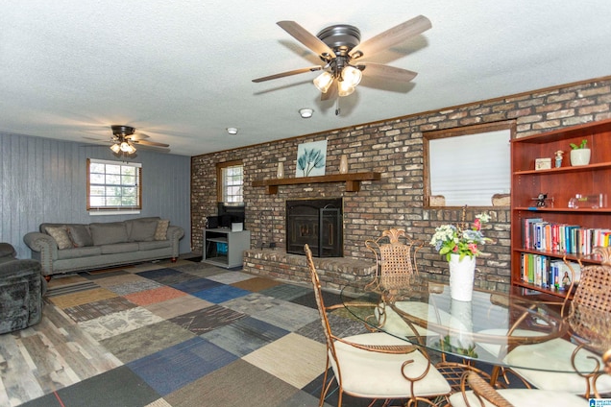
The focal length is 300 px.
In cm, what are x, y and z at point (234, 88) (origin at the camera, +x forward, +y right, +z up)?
(301, -71, 115)

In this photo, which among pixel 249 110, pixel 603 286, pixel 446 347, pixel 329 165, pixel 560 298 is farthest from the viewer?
pixel 329 165

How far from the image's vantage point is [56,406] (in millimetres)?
1823

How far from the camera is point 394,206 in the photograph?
160 inches

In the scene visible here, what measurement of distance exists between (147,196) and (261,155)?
2.96 meters

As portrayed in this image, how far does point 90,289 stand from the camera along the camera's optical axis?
427cm

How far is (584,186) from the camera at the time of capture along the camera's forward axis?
281cm

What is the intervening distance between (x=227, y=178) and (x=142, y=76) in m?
4.13

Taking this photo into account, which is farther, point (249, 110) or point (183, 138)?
point (183, 138)

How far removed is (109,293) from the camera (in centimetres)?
409

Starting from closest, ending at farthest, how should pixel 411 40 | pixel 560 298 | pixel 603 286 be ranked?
pixel 603 286 < pixel 411 40 < pixel 560 298

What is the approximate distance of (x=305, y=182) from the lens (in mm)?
4871

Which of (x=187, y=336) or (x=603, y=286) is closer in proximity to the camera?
(x=603, y=286)

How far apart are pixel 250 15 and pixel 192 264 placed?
5.12m

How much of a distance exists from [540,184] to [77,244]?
685cm

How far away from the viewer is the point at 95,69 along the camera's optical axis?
2550 millimetres

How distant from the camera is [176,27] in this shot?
6.32 feet

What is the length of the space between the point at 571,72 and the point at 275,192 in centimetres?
421

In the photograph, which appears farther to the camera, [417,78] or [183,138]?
[183,138]

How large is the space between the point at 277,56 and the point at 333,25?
56 centimetres

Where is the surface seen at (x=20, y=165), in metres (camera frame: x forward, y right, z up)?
(5.16, -4.90, 0.65)

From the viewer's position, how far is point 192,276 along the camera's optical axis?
4.95 meters

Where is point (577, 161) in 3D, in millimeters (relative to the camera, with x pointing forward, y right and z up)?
(2651, 2403, 369)
